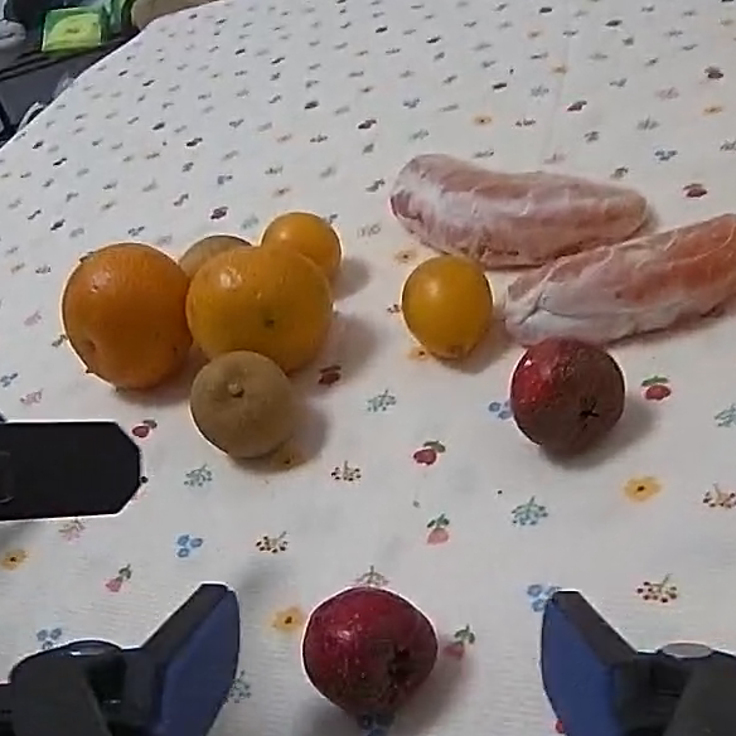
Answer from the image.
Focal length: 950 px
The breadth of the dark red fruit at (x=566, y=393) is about 2.5 centimetres.
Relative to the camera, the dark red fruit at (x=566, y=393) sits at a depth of 20.0 centimetres.
